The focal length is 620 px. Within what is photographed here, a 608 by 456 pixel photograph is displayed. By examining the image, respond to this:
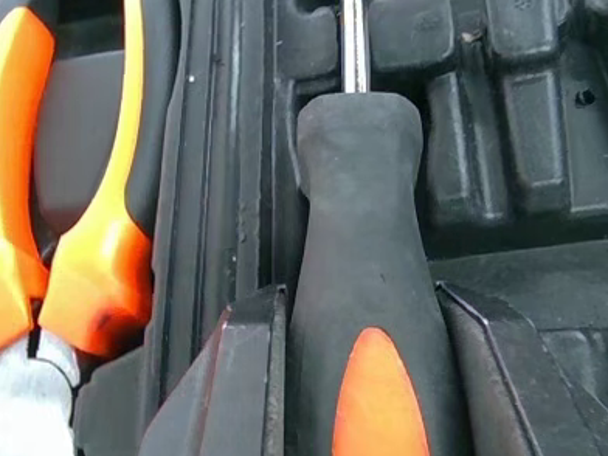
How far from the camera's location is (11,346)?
115mm

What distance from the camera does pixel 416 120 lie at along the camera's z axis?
0.099 metres

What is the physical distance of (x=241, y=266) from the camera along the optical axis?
105 millimetres

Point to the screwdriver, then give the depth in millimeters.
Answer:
(379, 414), 73 millimeters

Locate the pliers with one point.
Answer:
(101, 269)

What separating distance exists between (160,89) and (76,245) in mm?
36

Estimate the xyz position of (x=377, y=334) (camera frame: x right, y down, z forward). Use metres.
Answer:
(0.010, 0.014, 0.078)

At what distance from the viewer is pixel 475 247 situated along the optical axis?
0.114m

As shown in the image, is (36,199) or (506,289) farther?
(36,199)

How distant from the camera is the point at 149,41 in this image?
0.441 ft

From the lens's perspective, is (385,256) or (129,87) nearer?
(385,256)

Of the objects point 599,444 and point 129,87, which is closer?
point 599,444

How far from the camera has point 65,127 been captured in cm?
14.1

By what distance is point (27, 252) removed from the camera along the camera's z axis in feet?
0.412

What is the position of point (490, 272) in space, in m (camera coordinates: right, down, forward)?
(0.035, 0.008, 0.114)

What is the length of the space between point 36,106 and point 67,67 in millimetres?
12

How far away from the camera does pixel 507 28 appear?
0.382 ft
